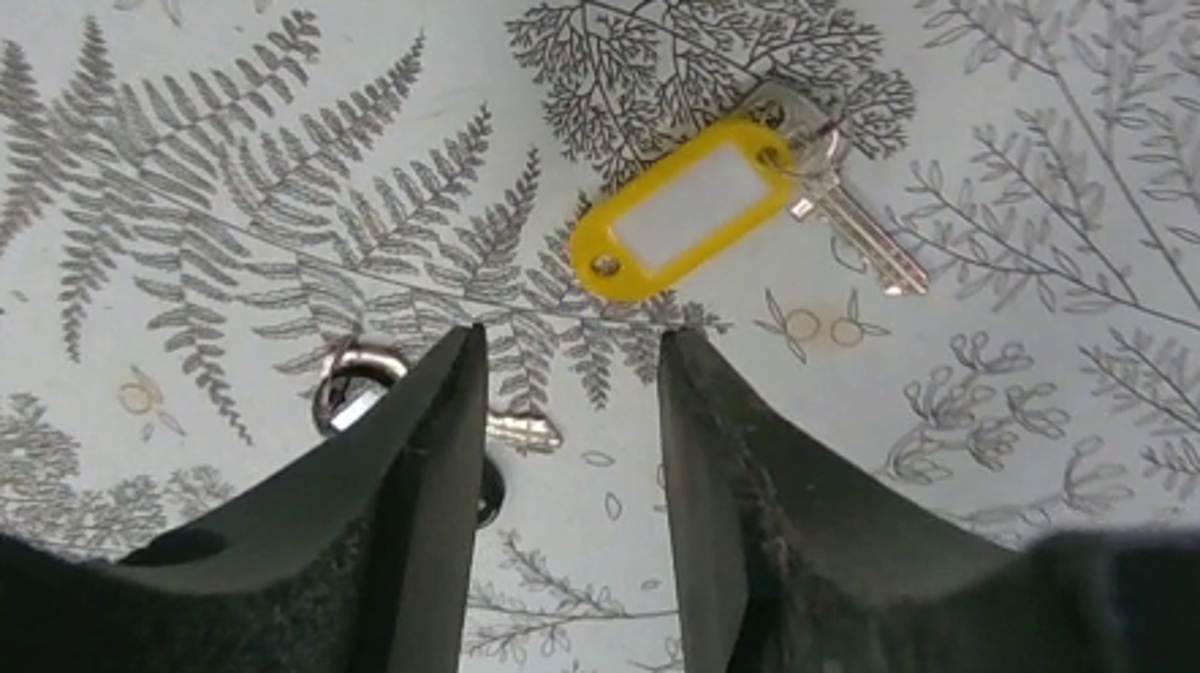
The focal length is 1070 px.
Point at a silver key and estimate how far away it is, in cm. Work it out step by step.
Pixel: (777, 107)
Edge pixels: (766, 85), (887, 294)
Apparent size = sqrt((887 - 766)**2 + (294 - 85)**2) = 241 px
True size ~ 4.8 cm
Depth = focal length * true size / apparent size = 1070 * 4.8 / 241 = 21.3 cm
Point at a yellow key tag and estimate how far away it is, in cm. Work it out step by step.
Pixel: (723, 183)
Edge pixels: (581, 281), (785, 142)
Apparent size = sqrt((785 - 581)**2 + (281 - 142)**2) = 247 px
True size ~ 4.8 cm
Depth = focal length * true size / apparent size = 1070 * 4.8 / 247 = 20.8 cm
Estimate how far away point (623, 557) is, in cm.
23.8
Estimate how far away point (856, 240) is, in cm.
20.6
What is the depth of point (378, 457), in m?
0.095
